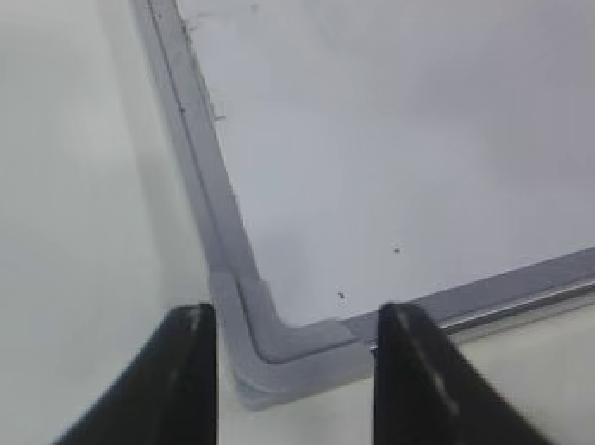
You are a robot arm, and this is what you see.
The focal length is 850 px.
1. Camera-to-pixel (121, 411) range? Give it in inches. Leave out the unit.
3.5
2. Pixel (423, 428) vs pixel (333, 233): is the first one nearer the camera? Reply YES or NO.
YES.
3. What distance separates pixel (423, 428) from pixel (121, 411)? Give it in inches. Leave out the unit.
1.2
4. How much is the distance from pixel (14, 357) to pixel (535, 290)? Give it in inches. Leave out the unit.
7.2
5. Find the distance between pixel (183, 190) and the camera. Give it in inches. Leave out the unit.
12.9
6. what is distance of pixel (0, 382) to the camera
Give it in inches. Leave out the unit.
11.7
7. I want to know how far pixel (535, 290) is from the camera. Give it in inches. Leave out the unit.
12.0
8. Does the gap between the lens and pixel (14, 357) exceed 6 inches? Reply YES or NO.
YES.
